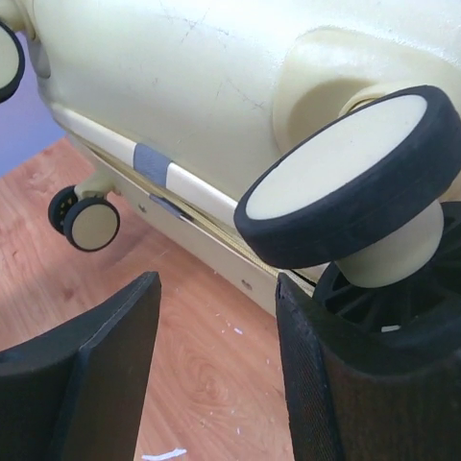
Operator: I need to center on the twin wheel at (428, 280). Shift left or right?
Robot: right
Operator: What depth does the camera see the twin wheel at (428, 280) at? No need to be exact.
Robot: About 5 inches.
